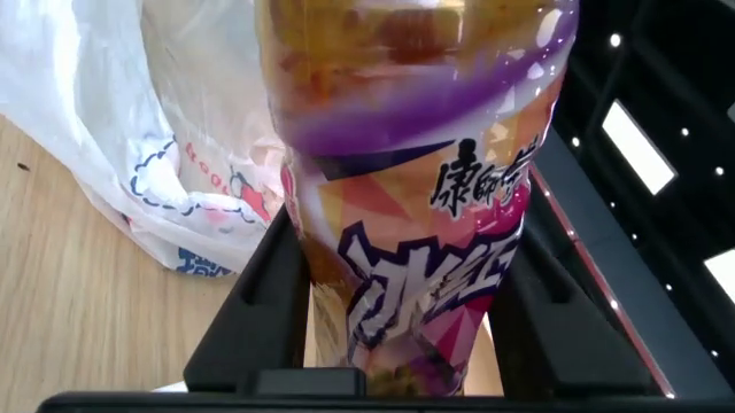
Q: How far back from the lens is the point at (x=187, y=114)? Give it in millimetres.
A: around 309 millimetres
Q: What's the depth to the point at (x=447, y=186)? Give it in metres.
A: around 0.069 metres
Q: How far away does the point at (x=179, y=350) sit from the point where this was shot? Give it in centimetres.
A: around 20.5 centimetres
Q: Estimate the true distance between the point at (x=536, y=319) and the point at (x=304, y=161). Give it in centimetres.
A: around 5.5 centimetres
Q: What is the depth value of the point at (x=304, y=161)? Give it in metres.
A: around 0.070 metres
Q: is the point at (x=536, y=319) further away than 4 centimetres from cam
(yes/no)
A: yes
